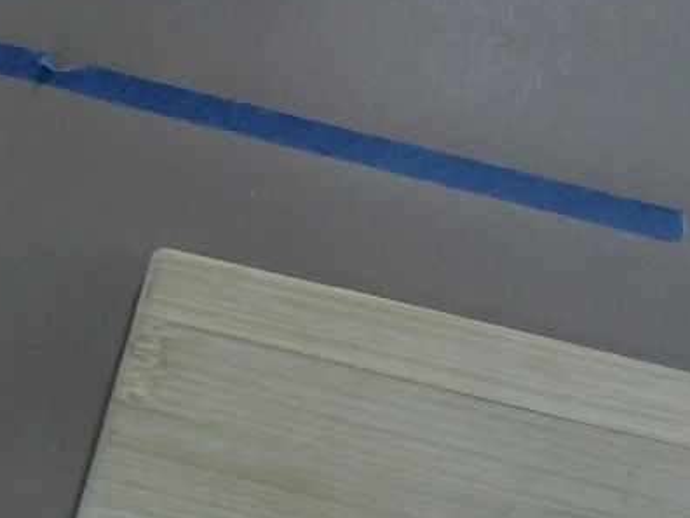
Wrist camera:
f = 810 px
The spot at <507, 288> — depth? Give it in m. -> Roughly 0.241 m.
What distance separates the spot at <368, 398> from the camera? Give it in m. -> The spot at <368, 398> sits about 0.216 m away.
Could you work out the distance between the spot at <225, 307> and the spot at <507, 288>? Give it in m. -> approx 0.083 m
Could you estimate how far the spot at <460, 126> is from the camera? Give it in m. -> Depth: 0.248 m.
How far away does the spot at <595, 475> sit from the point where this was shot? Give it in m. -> Estimated at 0.218 m.
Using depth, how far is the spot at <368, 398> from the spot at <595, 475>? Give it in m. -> The distance is about 0.062 m.
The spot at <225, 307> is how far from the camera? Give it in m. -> Roughly 0.216 m from the viewpoint.
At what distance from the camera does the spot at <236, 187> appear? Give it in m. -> It's 0.238 m away.
